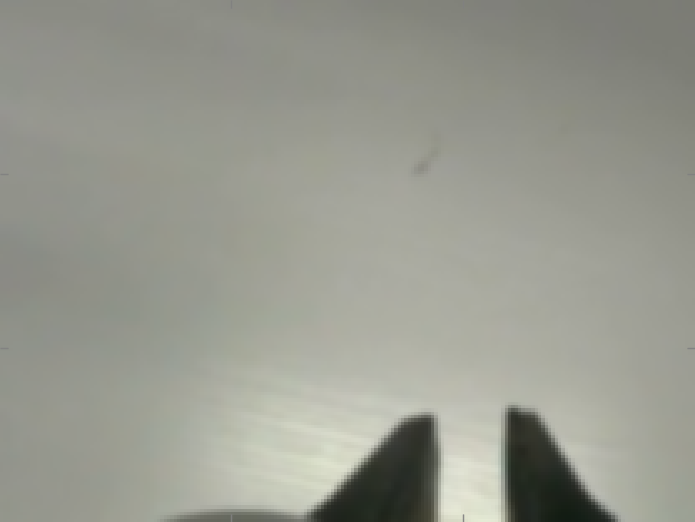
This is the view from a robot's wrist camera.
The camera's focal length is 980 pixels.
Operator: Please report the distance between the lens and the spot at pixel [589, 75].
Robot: 0.522 meters
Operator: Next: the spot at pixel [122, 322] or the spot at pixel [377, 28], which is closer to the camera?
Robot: the spot at pixel [122, 322]
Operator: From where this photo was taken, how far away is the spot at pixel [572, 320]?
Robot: 0.463 meters
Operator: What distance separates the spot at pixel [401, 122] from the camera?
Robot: 0.488 meters
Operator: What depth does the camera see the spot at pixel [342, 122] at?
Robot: 0.482 meters
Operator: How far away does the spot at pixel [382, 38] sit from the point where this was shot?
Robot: 0.506 meters
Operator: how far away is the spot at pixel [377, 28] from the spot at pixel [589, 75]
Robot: 0.117 meters
